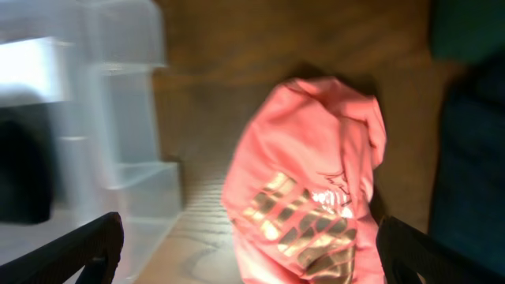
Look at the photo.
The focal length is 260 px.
On which side, left or right, of the fingers is the dark garment near (467, 224)?

Right

What is the remaining forward travel for the fingers to reach the dark garment near (467, 224)? No need to be exact.

9 centimetres

